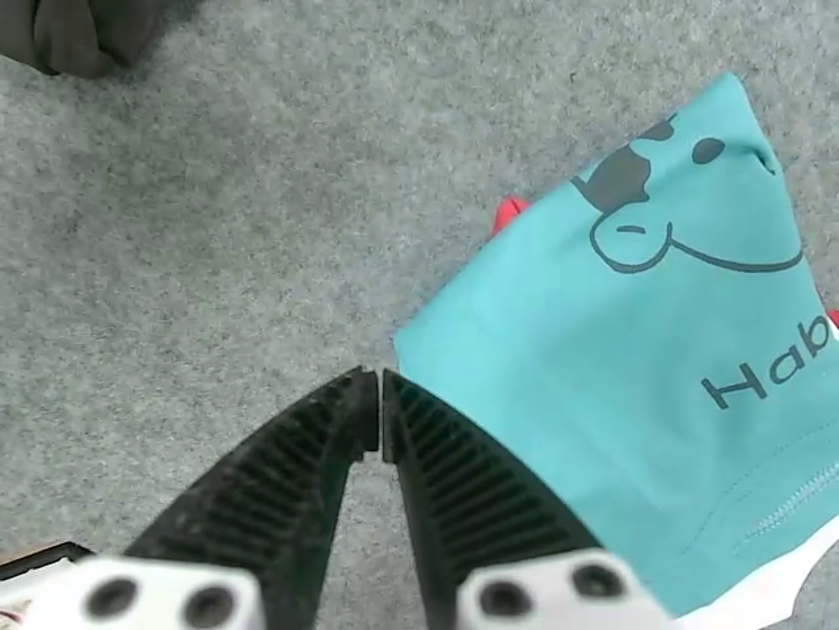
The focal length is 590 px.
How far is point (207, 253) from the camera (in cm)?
24.0
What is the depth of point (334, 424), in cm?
11.2
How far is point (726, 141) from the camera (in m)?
0.184
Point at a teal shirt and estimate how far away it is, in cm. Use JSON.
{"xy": [636, 335], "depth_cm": 20.9}
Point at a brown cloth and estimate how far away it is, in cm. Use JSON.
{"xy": [83, 38], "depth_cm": 20.0}
